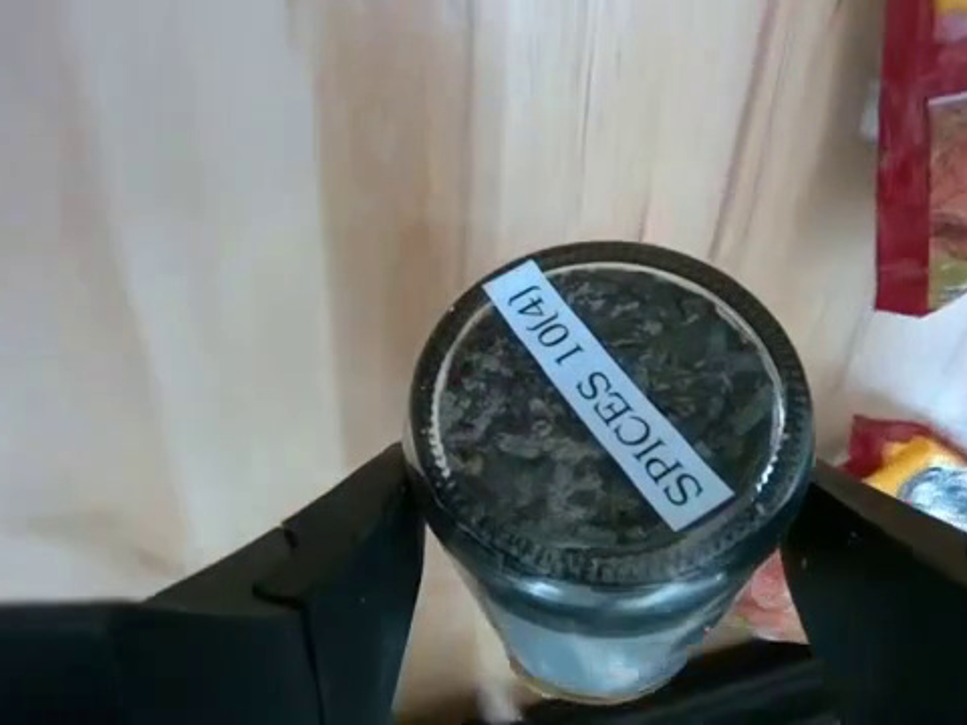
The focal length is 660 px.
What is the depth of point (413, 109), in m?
0.153
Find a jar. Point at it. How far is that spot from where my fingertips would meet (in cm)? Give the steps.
Where the fingertips would meet: pixel (605, 479), depth ≈ 10.9 cm
Jar: pixel (607, 442), depth ≈ 8.3 cm
Forward = object depth - fingertip depth = 8.3 - 10.9 = -2.6 cm
Right of the fingertips ≈ -0.2 cm
Down from the fingertips ≈ -0.9 cm
Straight-line distance = sqrt(forward^2 + right^2 + down^2) = sqrt((-2.6)^2 + (-0.2)^2 + (-0.9)^2) = 2.8 cm
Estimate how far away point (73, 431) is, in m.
0.162
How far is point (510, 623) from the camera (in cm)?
9.1
